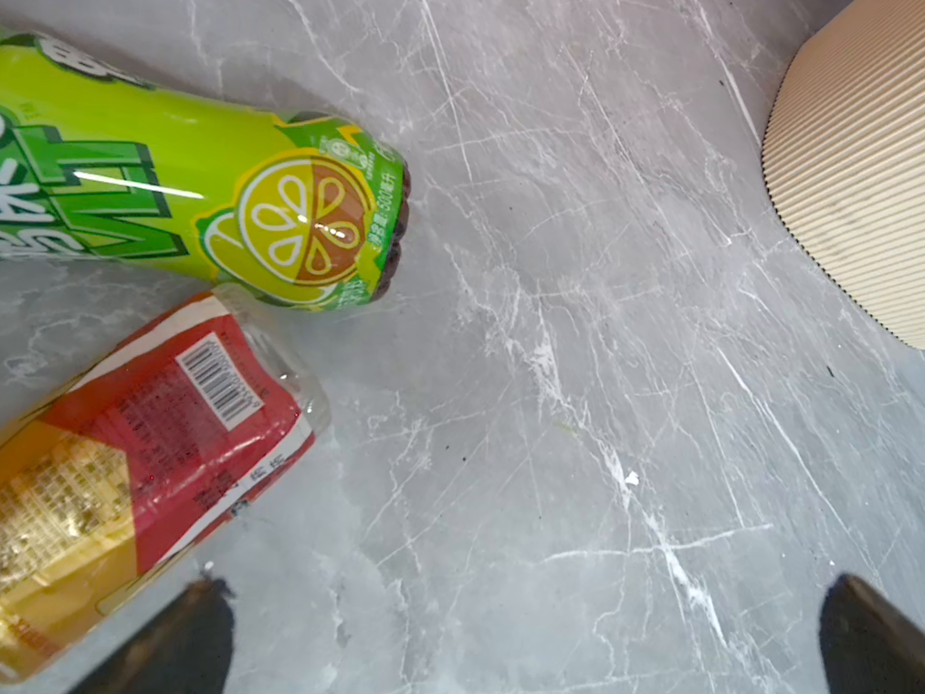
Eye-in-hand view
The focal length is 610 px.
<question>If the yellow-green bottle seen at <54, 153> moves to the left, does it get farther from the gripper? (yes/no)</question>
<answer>yes</answer>
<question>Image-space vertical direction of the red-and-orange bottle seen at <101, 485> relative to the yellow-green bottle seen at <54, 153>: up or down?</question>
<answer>down</answer>
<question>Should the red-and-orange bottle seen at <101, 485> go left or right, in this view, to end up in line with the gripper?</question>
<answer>right</answer>
